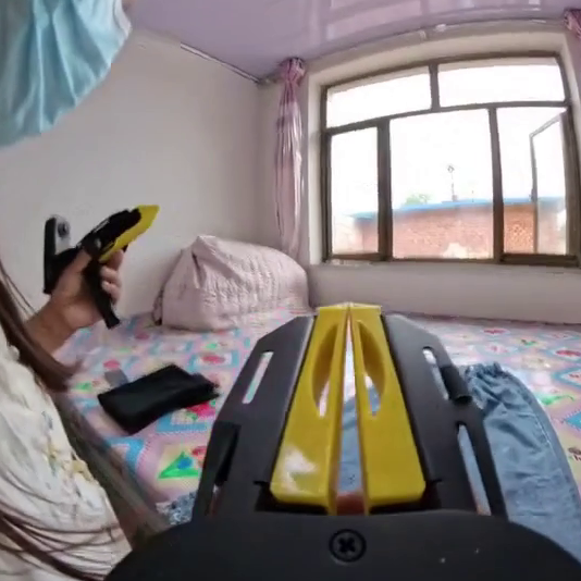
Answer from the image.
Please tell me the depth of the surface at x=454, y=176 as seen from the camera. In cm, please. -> Approx. 215.1 cm.
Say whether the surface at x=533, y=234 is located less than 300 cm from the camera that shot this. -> Yes.
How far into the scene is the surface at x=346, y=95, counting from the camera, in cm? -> Approx. 274.3 cm.
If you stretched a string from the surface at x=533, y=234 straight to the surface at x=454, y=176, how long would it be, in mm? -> Approx. 780 mm.
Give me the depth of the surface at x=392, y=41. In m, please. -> Approx. 2.154 m.
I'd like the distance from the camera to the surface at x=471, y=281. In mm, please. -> Approx. 1934 mm.
